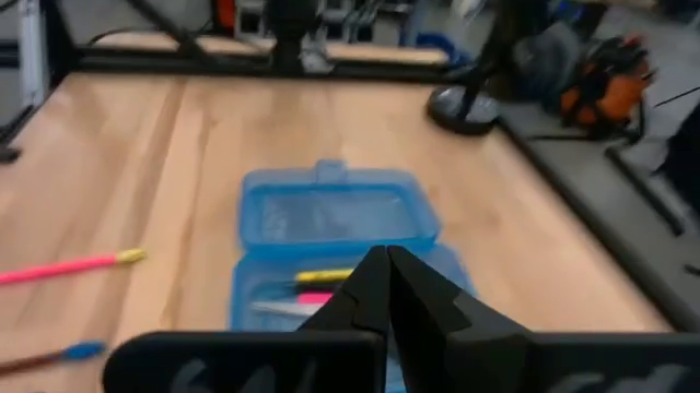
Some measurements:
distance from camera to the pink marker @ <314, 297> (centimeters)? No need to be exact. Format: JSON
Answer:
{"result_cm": 32}
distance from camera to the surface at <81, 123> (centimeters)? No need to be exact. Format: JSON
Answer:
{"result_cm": 47}
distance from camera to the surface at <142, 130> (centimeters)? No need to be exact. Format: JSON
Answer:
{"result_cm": 48}
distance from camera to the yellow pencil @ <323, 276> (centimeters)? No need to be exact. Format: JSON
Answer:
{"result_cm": 34}
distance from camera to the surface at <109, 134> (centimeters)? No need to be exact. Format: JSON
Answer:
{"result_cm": 46}
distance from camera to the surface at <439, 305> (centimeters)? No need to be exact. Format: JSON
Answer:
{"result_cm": 7}
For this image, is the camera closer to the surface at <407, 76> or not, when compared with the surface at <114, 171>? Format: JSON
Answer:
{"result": false}
